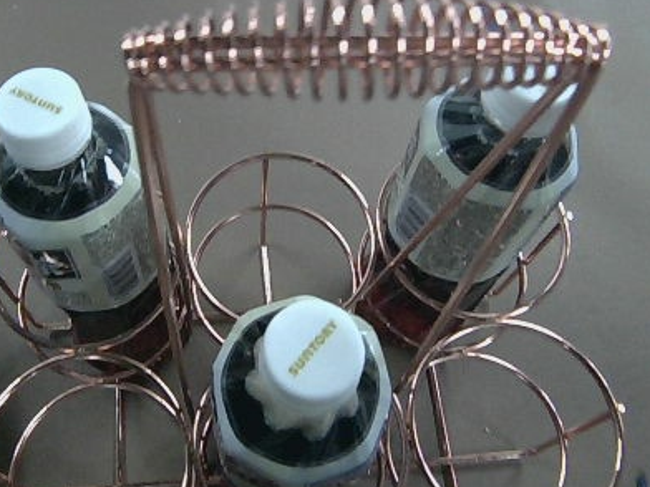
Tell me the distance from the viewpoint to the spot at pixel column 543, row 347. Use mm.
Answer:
461mm.
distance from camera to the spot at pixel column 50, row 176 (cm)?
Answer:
26.2cm.
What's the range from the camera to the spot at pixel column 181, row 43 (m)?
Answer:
0.136m.
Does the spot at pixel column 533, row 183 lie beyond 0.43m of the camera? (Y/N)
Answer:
N.
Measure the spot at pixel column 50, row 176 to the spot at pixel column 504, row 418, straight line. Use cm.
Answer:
29.0cm.
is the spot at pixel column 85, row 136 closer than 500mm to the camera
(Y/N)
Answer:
Y.
